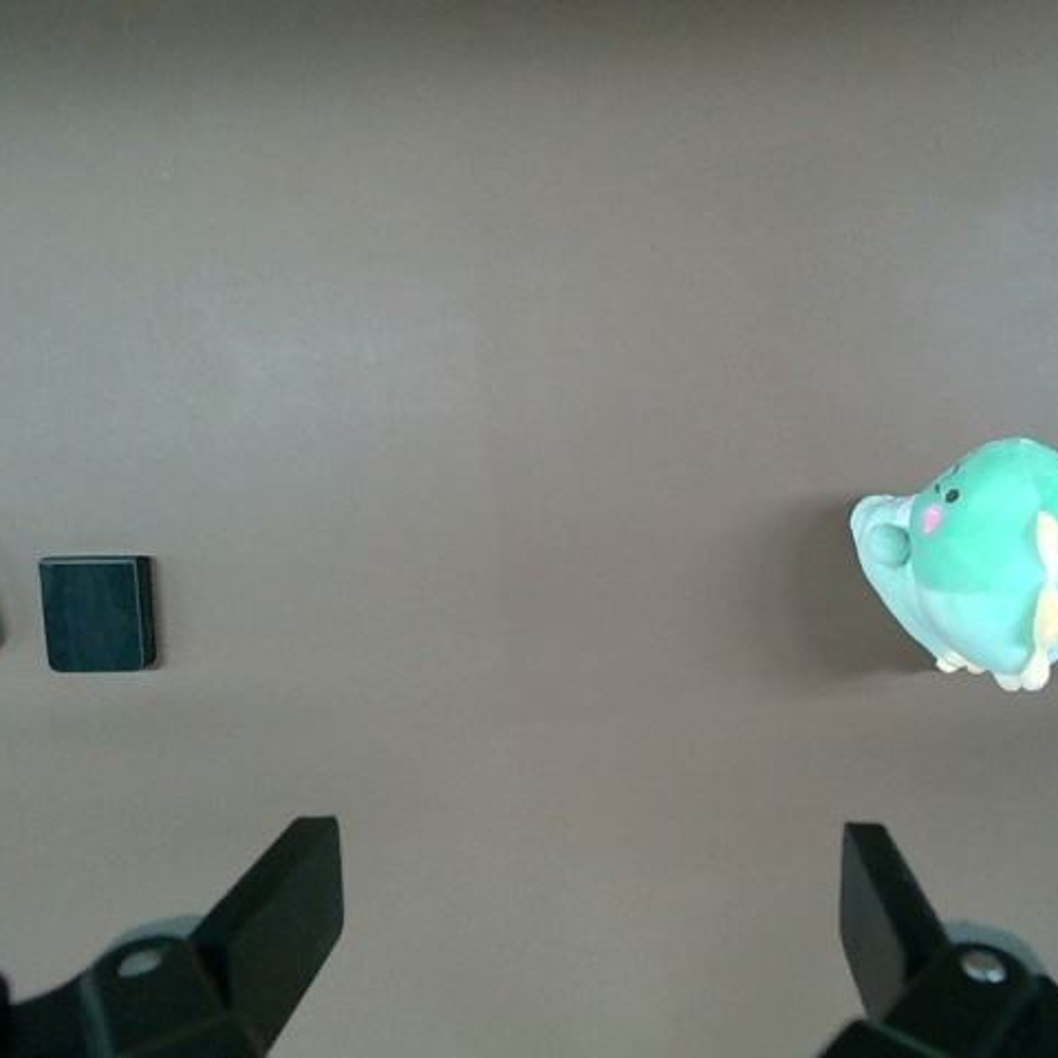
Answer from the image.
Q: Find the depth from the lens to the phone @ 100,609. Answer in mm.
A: 613
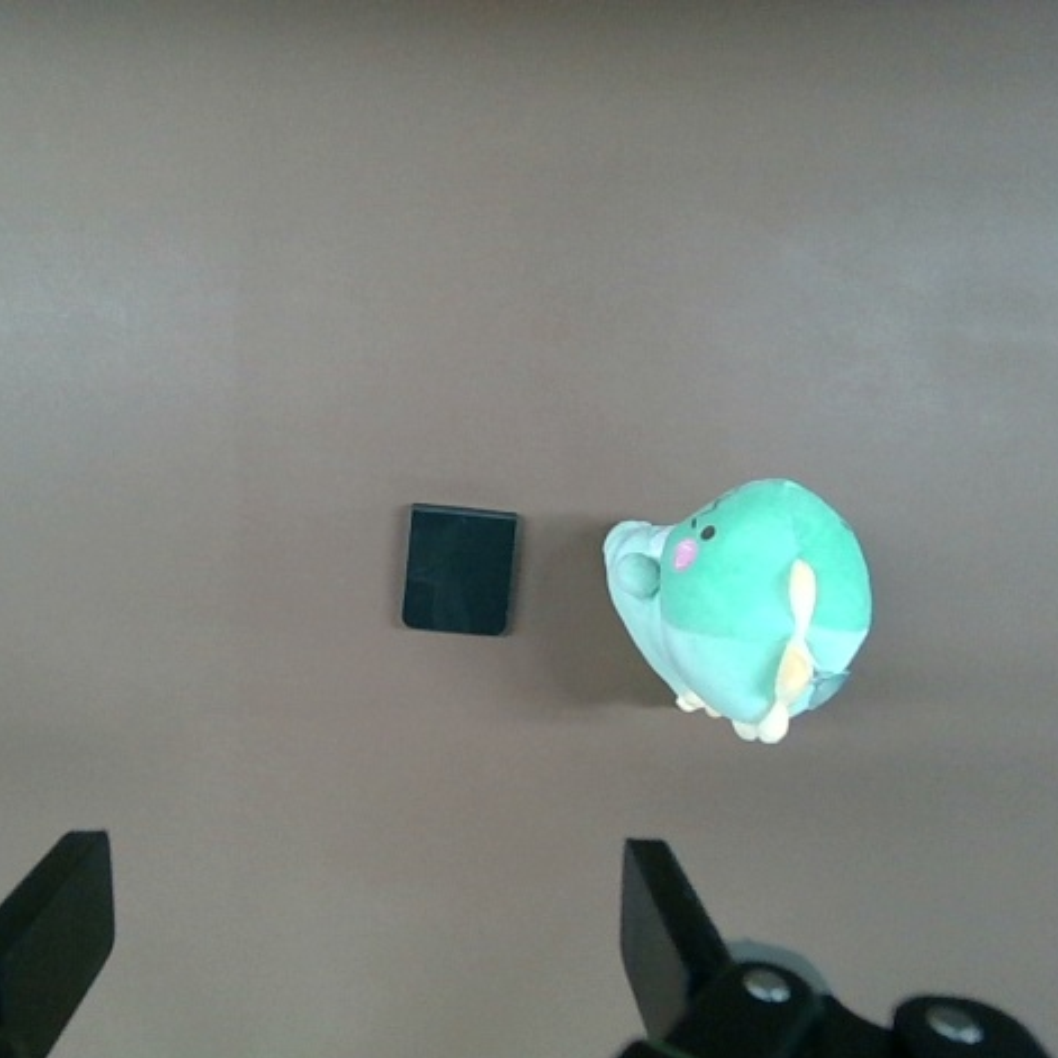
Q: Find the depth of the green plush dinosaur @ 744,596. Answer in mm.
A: 421
